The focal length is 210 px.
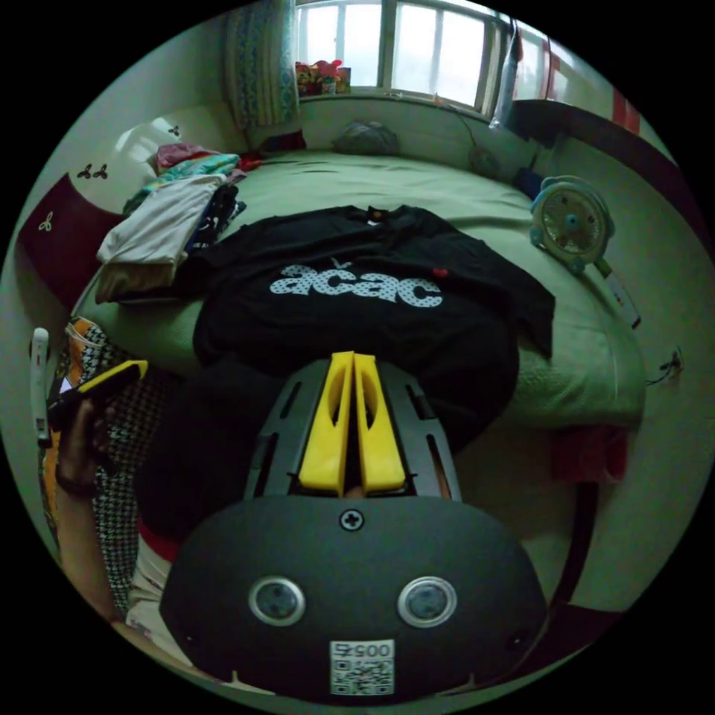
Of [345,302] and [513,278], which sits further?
[513,278]

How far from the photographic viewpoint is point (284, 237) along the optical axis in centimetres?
47.3

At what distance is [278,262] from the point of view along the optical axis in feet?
1.424

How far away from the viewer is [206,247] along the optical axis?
1.314ft

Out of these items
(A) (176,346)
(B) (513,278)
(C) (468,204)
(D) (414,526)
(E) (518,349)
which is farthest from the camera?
(C) (468,204)

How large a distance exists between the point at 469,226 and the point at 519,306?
1.091ft

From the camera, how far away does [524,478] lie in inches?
28.54

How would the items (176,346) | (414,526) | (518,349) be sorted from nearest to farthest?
(414,526)
(518,349)
(176,346)

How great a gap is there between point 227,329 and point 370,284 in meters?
0.306

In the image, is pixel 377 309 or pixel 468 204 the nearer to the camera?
pixel 377 309

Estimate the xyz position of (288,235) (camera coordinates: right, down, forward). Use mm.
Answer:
(-192, -337, 474)

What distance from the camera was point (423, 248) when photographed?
0.452 m

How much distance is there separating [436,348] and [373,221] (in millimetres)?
416

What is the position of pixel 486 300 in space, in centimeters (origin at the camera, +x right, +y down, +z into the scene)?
(25.9, -13.0, 37.6)

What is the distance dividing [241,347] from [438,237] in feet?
1.770

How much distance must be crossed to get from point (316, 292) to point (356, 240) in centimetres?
19.0

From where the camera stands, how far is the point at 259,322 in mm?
370

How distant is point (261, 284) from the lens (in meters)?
0.408

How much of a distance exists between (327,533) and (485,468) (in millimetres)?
1000

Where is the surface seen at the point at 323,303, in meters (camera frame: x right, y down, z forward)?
(-0.070, -0.112, 0.375)

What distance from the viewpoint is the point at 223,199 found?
42.9cm

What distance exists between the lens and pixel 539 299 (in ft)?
1.344

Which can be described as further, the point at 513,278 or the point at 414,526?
the point at 513,278
